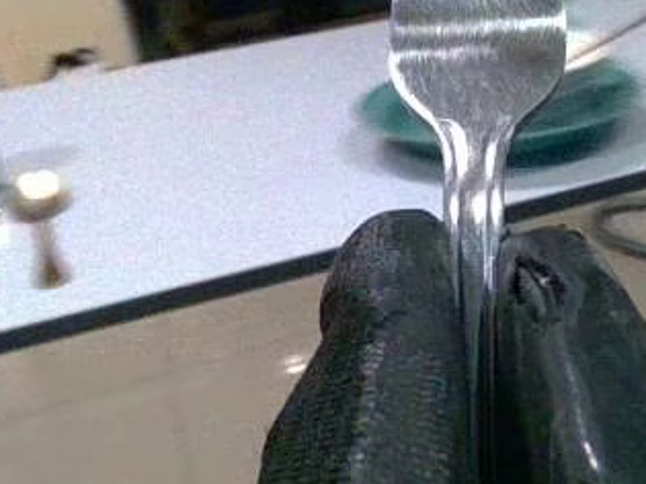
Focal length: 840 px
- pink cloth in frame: No.
- fork pixel: [474, 7]
- straight-line distance point [429, 394] to point [497, 13]: 67 mm.
- 3D dist point [413, 105] to point [495, 101]: 11 mm.
